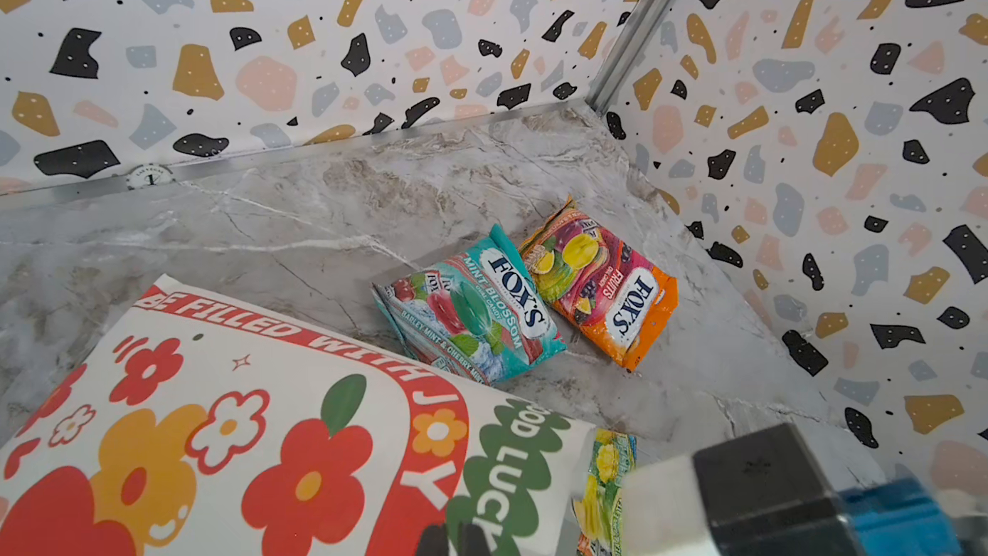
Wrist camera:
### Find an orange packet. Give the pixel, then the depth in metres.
(607,285), 0.495 metres

